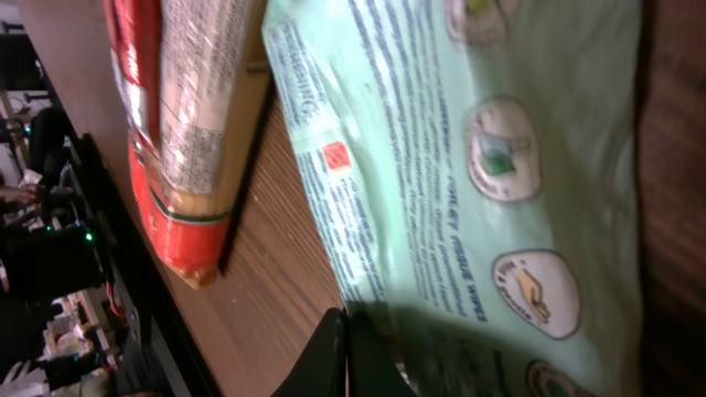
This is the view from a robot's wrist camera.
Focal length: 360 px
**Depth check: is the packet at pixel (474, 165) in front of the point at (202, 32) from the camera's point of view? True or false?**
True.

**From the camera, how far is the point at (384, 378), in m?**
0.059 m.

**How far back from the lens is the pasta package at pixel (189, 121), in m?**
0.117 m.

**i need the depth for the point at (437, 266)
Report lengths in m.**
0.067 m.

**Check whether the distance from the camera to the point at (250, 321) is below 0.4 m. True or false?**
True.

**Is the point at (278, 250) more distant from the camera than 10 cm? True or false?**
True.

